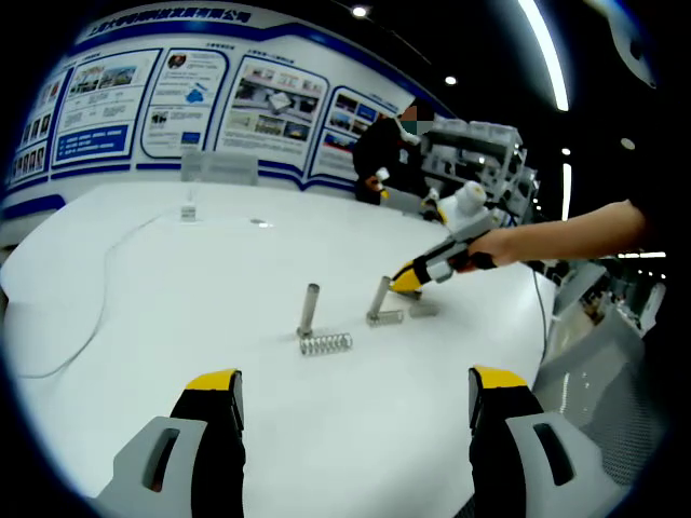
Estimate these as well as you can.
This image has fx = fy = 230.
1. From this vantage point, how far off is the spot at pixel 391,196? Answer in a sentence.
The spot at pixel 391,196 is at a depth of 62.3 inches.
2. distance camera the spot at pixel 320,130
Answer in a sentence.
The spot at pixel 320,130 appears at a camera distance of 80.8 inches.
3. Which is nearest the camera out of the spot at pixel 323,460 and the spot at pixel 244,261? Answer in a sentence.
The spot at pixel 323,460 and the spot at pixel 244,261 differ in depth, and the closer of them is the spot at pixel 323,460.
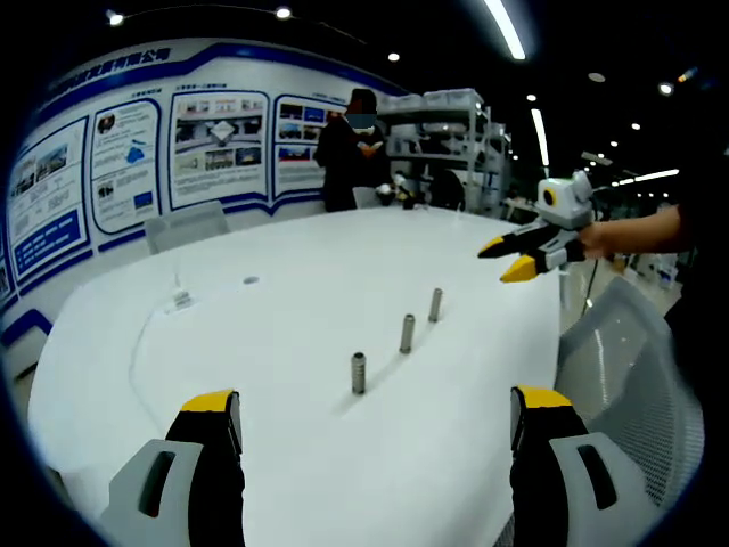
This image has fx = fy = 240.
4. From this vantage point, how far off is the spot at pixel 381,402? Answer in a sentence.
The spot at pixel 381,402 is at a depth of 9.6 inches.
5. distance camera the spot at pixel 543,317
Answer in a sentence.
The spot at pixel 543,317 appears at a camera distance of 15.7 inches.
6. Which is nearest the camera out of the spot at pixel 473,107 and the spot at pixel 199,171? Answer in a sentence.
The spot at pixel 473,107 and the spot at pixel 199,171 differ in depth, and the closer of them is the spot at pixel 199,171.
